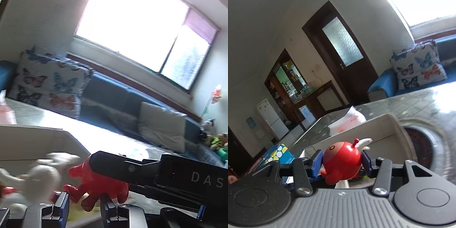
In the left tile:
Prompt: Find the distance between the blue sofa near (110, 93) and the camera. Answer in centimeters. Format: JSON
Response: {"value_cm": 205}

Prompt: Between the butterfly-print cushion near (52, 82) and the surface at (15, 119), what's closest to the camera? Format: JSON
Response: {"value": "surface at (15, 119)"}

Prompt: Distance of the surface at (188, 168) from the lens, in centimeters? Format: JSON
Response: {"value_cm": 10}

